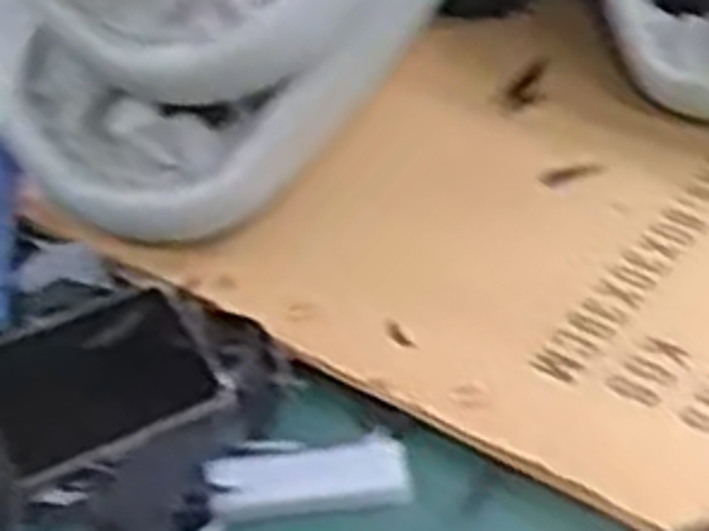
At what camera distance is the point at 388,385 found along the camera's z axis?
662mm

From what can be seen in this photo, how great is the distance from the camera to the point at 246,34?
0.657m

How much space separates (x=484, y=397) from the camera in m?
0.655

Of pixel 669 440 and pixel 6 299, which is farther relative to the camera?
pixel 6 299

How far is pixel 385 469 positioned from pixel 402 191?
6.11 inches

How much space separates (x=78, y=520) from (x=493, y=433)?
17.6 centimetres

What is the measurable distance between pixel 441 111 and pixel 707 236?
14.9 cm

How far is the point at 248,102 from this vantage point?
684 mm

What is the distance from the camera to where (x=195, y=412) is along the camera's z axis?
65.0 cm

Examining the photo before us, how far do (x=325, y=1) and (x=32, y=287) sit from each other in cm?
19.4

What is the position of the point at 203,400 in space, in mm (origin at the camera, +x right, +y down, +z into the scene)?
(-65, 58, 656)

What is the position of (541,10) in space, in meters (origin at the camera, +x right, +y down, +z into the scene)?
(0.105, -0.142, 0.872)

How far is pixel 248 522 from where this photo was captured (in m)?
0.615

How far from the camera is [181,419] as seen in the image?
646 millimetres

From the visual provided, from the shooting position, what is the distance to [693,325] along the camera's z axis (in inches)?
26.51

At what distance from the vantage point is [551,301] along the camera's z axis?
68.5 centimetres

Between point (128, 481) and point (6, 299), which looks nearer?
point (128, 481)

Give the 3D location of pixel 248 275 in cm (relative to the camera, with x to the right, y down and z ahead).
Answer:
(-4.9, 0.5, 70.5)

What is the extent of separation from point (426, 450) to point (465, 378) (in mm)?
37

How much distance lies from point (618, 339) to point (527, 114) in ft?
0.545
